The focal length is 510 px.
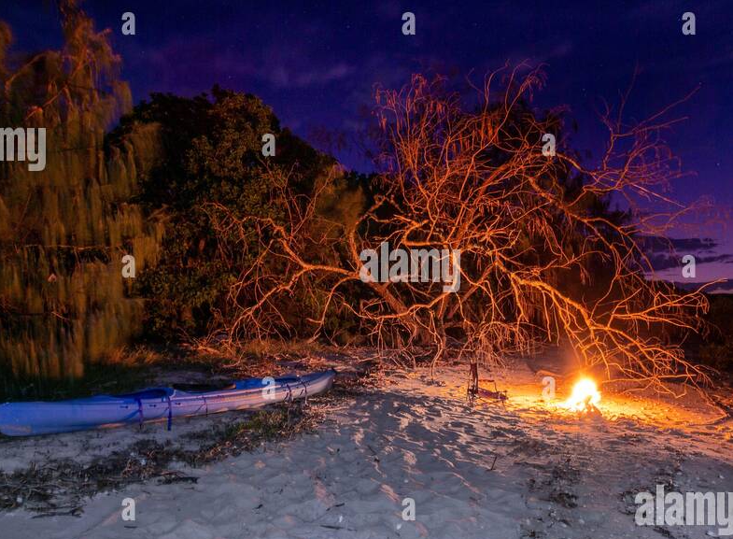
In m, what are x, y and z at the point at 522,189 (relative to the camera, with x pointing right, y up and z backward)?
(2.29, 1.15, -7.28)

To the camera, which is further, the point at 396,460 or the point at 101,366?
the point at 101,366

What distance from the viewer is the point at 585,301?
1320 cm

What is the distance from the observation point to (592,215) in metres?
8.40

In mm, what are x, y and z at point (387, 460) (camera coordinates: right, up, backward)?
(208, -1834, -4691)

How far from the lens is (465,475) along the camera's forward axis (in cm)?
437

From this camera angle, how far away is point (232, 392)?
6073mm

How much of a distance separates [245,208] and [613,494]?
8.16m

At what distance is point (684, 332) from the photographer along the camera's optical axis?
13.0 metres

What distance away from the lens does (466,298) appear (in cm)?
791

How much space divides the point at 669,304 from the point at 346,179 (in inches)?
351

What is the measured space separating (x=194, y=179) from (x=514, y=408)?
7592 mm

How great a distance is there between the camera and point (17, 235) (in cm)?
728

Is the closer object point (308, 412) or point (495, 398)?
point (308, 412)

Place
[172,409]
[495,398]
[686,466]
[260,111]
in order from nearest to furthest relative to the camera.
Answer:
[686,466] < [172,409] < [495,398] < [260,111]

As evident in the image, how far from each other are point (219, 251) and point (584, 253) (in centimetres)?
710

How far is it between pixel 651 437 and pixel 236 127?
9.19m

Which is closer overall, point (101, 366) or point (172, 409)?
point (172, 409)

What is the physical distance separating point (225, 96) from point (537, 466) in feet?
32.3

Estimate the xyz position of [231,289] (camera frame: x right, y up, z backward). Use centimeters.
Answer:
(-231, -37, -903)

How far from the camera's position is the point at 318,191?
8846 mm

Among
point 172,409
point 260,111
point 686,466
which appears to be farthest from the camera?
point 260,111

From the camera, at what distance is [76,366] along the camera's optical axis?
6.86 meters
